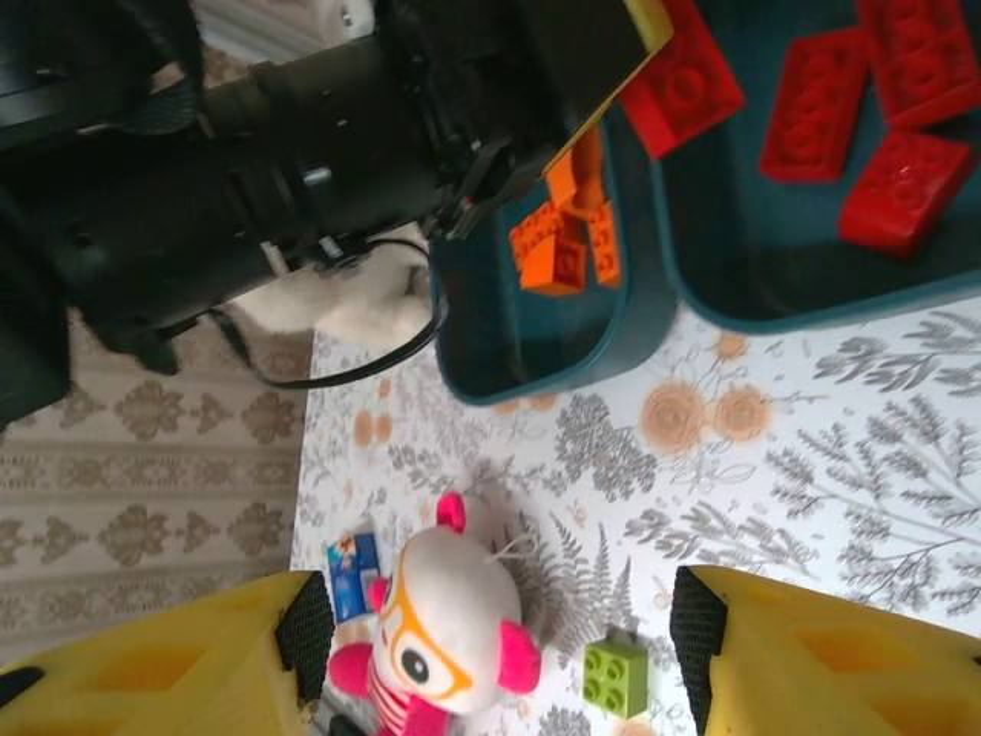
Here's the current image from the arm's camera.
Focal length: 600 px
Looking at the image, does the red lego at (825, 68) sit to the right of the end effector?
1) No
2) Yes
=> 2) Yes
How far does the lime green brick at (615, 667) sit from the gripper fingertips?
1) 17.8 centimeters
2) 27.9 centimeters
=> 2) 27.9 centimeters
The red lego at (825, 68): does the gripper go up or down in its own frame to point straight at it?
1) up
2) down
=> 1) up
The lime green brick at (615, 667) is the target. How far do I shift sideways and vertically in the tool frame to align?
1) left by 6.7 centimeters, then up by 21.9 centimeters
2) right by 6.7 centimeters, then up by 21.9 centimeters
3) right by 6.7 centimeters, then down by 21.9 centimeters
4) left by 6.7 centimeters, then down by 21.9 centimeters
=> 3) right by 6.7 centimeters, then down by 21.9 centimeters
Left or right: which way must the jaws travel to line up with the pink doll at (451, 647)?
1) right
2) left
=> 2) left
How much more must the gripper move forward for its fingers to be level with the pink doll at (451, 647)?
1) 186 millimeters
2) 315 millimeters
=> 1) 186 millimeters
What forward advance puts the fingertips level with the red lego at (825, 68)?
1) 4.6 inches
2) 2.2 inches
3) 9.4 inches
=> 3) 9.4 inches
